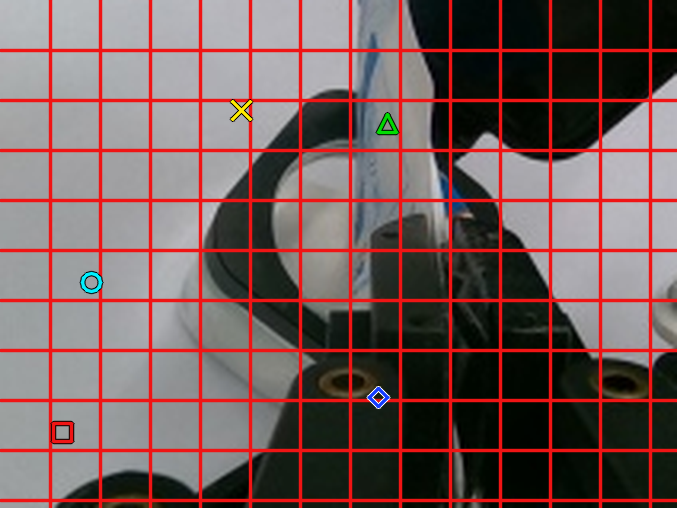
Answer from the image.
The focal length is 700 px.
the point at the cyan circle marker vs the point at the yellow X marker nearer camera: the point at the cyan circle marker
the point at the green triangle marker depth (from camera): 13.5 cm
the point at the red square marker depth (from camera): 22.8 cm
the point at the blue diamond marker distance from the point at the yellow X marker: 23.5 cm
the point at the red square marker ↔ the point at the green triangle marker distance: 16.0 cm
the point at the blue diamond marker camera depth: 7.2 cm
